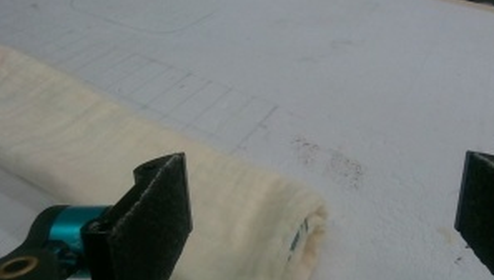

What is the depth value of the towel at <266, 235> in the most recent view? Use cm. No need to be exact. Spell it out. Fifteen centimetres.
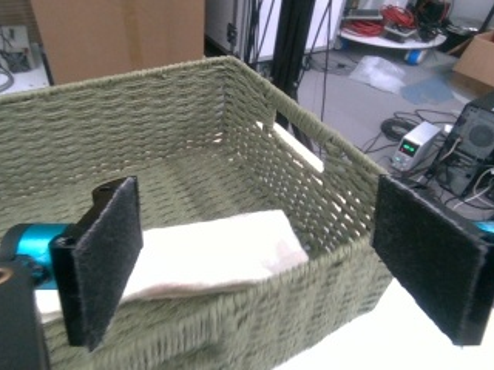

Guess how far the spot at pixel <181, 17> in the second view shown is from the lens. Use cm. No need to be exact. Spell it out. One hundred fifty-six centimetres.
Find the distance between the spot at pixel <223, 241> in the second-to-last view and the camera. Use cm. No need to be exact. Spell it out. Fifteen centimetres.
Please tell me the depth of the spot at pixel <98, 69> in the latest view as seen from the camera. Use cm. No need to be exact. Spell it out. One hundred forty-nine centimetres.
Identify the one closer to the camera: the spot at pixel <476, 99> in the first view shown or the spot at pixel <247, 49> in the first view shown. The spot at pixel <476, 99> in the first view shown.
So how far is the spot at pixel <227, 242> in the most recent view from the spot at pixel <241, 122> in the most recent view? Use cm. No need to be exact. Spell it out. Fifteen centimetres.
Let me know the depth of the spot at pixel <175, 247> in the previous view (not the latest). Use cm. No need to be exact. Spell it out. Nine centimetres.
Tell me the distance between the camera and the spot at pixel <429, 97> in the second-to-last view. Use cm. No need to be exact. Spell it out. Twenty-five centimetres.
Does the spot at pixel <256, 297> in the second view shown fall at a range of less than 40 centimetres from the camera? Yes.
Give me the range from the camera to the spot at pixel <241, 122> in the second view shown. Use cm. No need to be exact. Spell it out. Thirty-eight centimetres.
